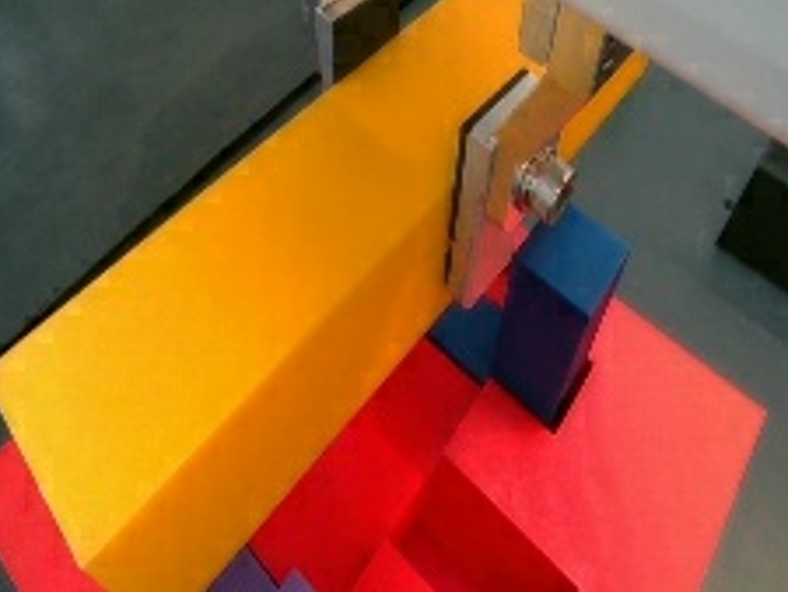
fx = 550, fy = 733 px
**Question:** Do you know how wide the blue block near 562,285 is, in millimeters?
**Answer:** Roughly 31 millimetres

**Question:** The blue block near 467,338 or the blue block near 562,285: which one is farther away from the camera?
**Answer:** The blue block near 467,338

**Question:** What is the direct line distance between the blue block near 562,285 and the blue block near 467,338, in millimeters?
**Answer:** Roughly 74 millimetres

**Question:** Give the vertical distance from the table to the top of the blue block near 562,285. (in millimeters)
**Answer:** Roughly 109 millimetres

